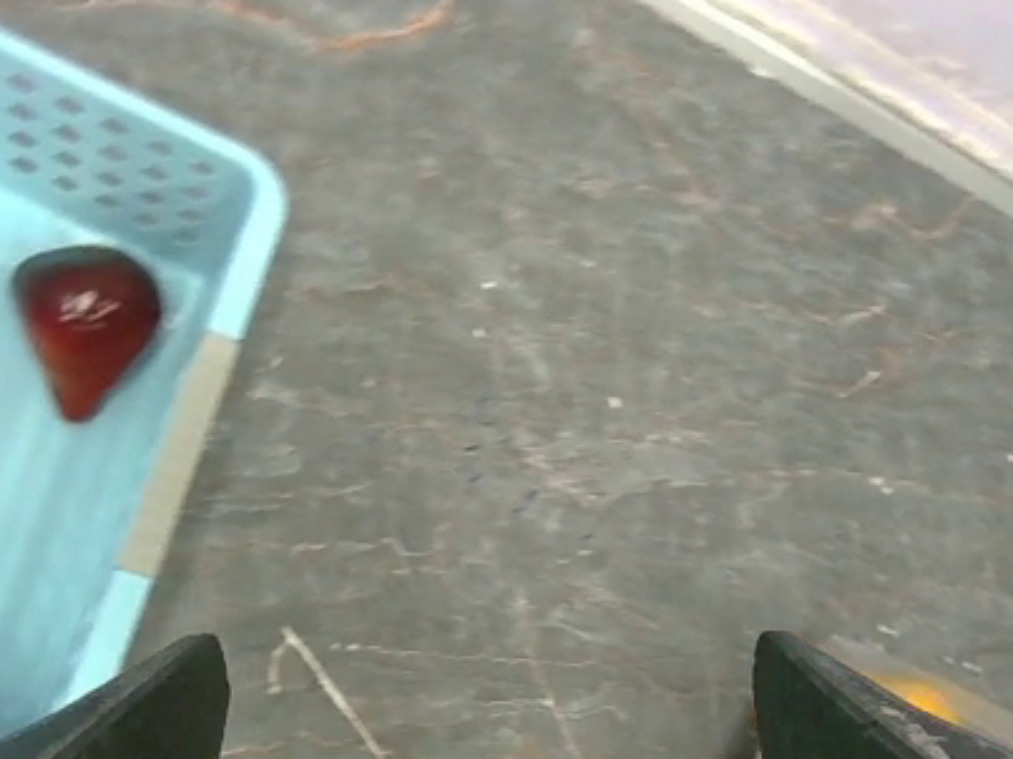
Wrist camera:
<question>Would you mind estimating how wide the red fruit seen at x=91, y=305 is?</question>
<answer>About 46 mm.</answer>
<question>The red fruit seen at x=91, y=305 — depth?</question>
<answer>Depth: 330 mm.</answer>
